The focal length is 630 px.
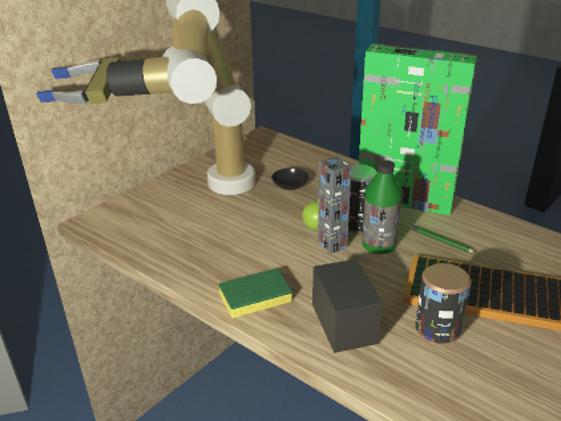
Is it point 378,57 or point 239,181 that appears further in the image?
point 239,181

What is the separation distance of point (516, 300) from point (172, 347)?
1025 millimetres

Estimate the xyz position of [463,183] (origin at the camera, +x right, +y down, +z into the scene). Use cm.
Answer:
(82.2, -12.0, 282.1)

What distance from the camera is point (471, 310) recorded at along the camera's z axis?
102.7 centimetres

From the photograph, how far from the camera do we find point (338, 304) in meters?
0.94

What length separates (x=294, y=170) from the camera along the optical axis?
4.693 ft

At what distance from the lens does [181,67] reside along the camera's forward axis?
1.08m

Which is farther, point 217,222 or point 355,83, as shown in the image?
point 355,83

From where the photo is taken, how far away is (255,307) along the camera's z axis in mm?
1046

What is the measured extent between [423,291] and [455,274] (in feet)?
0.18

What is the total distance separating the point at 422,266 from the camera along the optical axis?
1.12 metres

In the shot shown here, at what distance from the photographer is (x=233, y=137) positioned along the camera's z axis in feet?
4.36

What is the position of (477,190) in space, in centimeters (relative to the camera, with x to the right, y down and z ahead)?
(87.3, -8.9, 276.9)

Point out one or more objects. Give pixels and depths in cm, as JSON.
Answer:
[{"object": "box", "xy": [416, 120], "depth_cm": 121.9}, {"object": "bottle", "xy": [382, 210], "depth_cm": 113.5}, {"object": "sponge", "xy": [255, 292], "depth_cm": 105.7}, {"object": "bowl", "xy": [290, 178], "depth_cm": 142.8}]

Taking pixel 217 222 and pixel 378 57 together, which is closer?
pixel 378 57

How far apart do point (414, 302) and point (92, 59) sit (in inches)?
30.29

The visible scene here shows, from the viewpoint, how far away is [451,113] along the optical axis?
1.19 meters

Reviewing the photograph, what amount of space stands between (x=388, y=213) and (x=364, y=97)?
0.803ft
